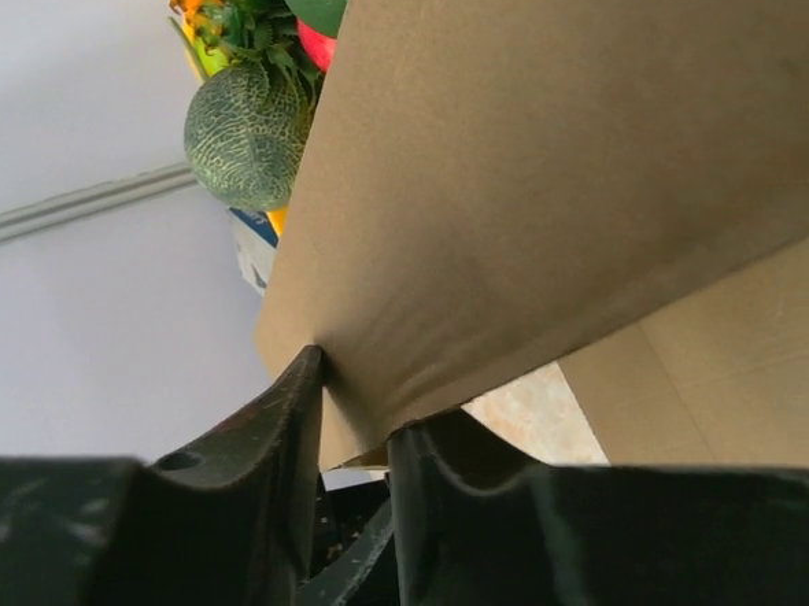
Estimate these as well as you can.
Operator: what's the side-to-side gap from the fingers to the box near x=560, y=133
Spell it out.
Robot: three centimetres right
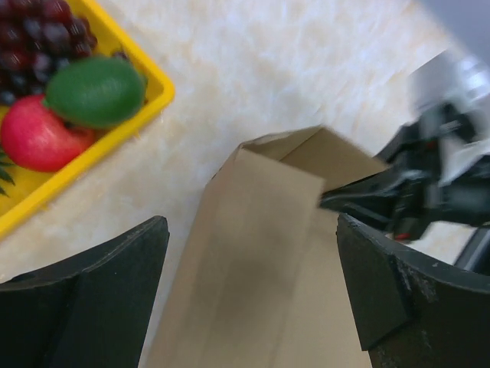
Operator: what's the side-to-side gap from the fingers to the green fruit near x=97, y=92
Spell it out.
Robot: thirteen centimetres left
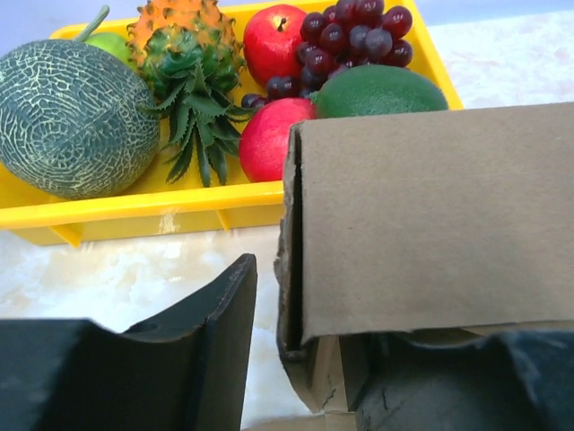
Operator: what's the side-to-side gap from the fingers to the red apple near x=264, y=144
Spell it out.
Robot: two centimetres left
